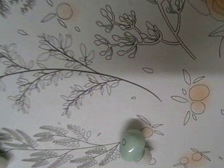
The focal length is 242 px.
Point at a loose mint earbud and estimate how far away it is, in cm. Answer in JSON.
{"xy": [131, 145], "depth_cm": 14.9}
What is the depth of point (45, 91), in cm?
15.2
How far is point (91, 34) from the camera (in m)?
0.141
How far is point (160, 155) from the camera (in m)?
0.167
